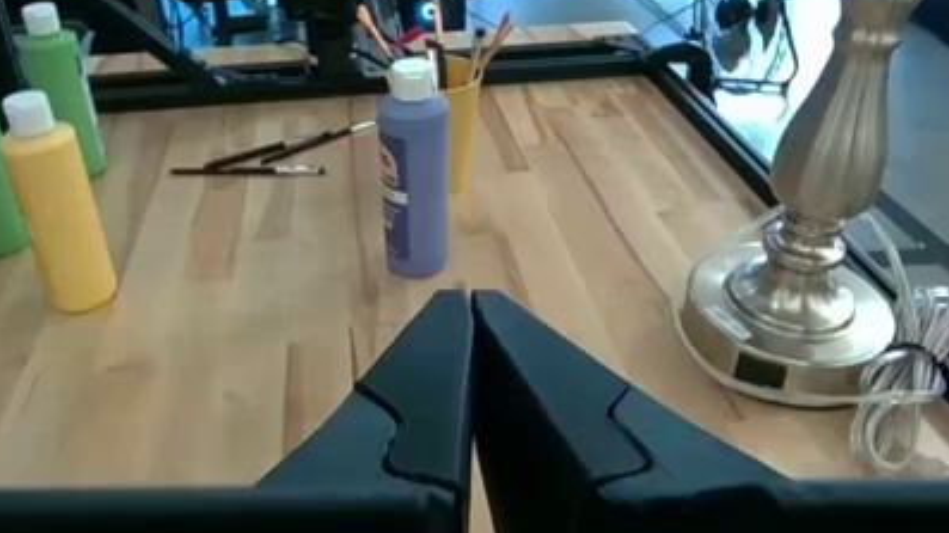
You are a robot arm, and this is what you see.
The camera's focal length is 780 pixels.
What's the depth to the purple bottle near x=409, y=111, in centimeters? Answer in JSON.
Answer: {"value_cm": 52.7}
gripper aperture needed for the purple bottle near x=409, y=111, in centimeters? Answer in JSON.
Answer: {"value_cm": 4.8}
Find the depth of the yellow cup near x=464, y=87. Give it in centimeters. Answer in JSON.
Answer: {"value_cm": 63.6}
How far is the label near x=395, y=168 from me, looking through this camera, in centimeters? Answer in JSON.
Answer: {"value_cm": 55.1}
